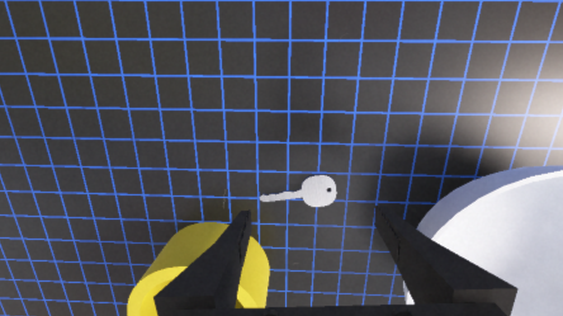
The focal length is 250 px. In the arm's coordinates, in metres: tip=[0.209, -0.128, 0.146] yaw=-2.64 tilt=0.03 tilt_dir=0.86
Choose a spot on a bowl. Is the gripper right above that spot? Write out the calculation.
Bowl: pixel (539, 249)
Going straight down, the gripper lands at: (307, 172)
Error right in the picture ≈ 0.177 m
Error up in the picture ≈ -0.066 m
Picture right, in the arm's axes = (cos(yaw), sin(yaw)) = (cos(-2.64), sin(-2.64)) = (-0.877, -0.481)
Picture up, in the arm's axes = (-sin(yaw), cos(yaw)) = (0.481, -0.877)
Move = error right × picture right + error up × picture up = 0.177 × (-0.877, -0.481) + (-0.066) × (0.481, -0.877) = (-0.187, -0.027) m
Goal = tip + move = (0.209, -0.128) + (-0.187, -0.027) = (0.022, -0.155) m
Distance to move = √((-0.187)² + (-0.027)²) = 0.189 m
Lined up (within 0.02 m)? 0.189 ≥ 0.02, so no
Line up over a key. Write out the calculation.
Key: pixel (308, 192)
Going straight down, the gripper lands at: (307, 172)
Error right in the picture ≈ 0.001 m
Error up in the picture ≈ -0.014 m
Picture right, in the arm's axes = (cos(yaw), sin(yaw)) = (cos(-2.64), sin(-2.64)) = (-0.877, -0.481)
Picture up, in the arm's axes = (-sin(yaw), cos(yaw)) = (0.481, -0.877)
Move = error right × picture right + error up × picture up = 0.001 × (-0.877, -0.481) + (-0.014) × (0.481, -0.877) = (-0.008, 0.012) m
Goal = tip + move = (0.209, -0.128) + (-0.008, 0.012) = (0.201, -0.116) m
Distance to move = √((-0.008)² + 0.012²) = 0.014 m
Lined up before the move (within 0.02 m)? 0.014 < 0.02, so yes
